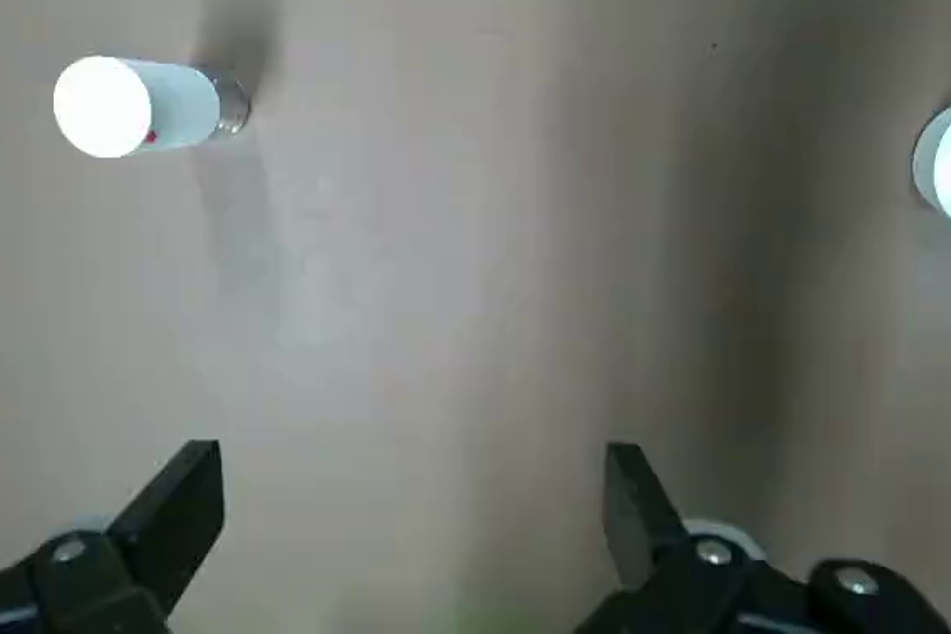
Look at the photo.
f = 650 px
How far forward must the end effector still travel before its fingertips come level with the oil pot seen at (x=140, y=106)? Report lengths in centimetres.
Roughly 23.7 cm
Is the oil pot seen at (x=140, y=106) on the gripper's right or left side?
Left
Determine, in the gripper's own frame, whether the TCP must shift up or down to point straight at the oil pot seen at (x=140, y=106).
Up
